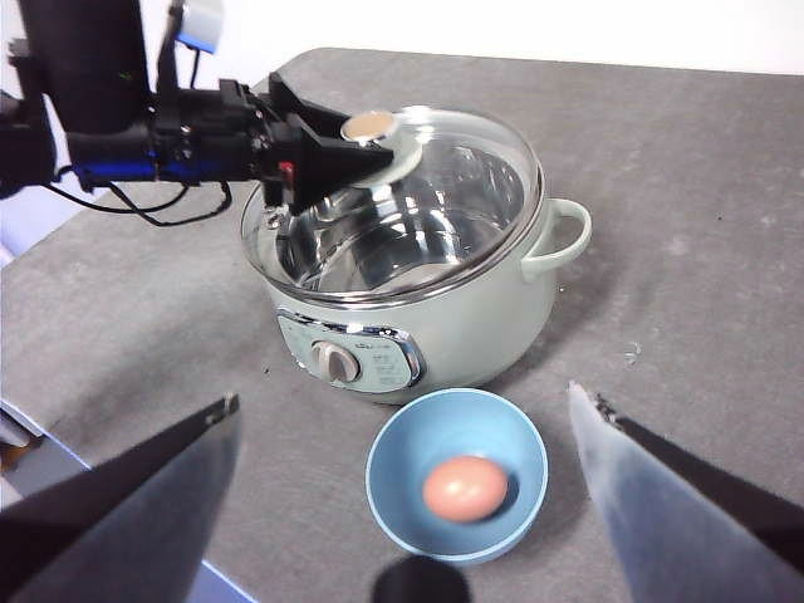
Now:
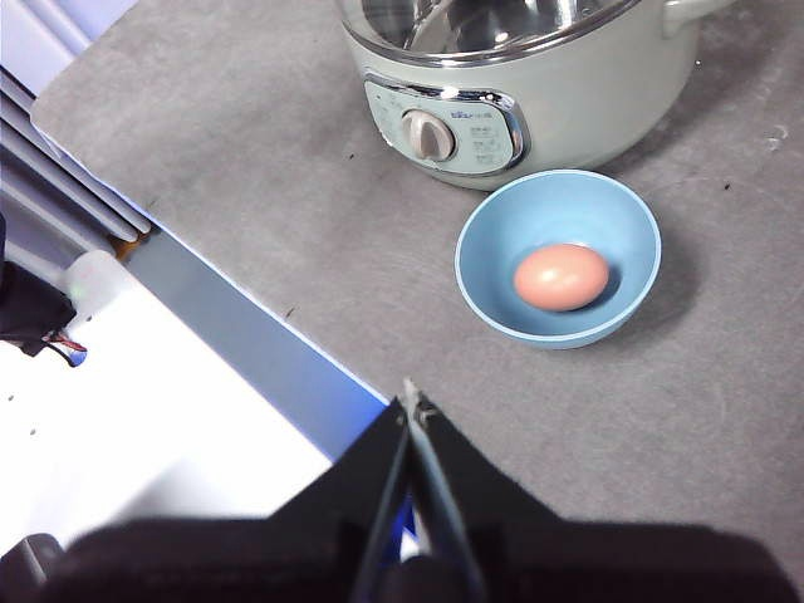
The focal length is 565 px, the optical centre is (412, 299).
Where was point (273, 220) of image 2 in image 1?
hidden
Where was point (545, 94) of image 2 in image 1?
[435, 329]
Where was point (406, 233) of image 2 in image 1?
[318, 446]
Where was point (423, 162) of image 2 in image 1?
[332, 383]
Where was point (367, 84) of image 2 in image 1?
[280, 318]
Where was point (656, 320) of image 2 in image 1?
[554, 527]
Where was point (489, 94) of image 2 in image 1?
[387, 330]
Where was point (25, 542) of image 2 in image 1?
out of view
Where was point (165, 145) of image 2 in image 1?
[76, 362]
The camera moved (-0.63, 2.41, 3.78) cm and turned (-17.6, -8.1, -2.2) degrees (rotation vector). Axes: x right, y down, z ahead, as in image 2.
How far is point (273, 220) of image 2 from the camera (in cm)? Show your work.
Same point in image 1: hidden, so can't triangulate
Estimated depth ~ 49.9 cm
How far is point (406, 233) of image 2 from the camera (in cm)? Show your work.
Same point in image 1: (318, 446)
Lens distortion: small
Corrected for the turn = (318, 446) rotated by (17.6, 8.1, 2.2) degrees = (399, 266)
Shift in y = 266 - 233 = 33 px
Pixels from centre = 266 - 299 = -33 px
Depth = (focal length * move down - pixels from centre * move ahead) / shift = (565 * 2.41 - (-33) * 3.78) / 33 = (1361.65 - (-124.74)) / 33 = 1486.39 / 33 = 45.0 cm
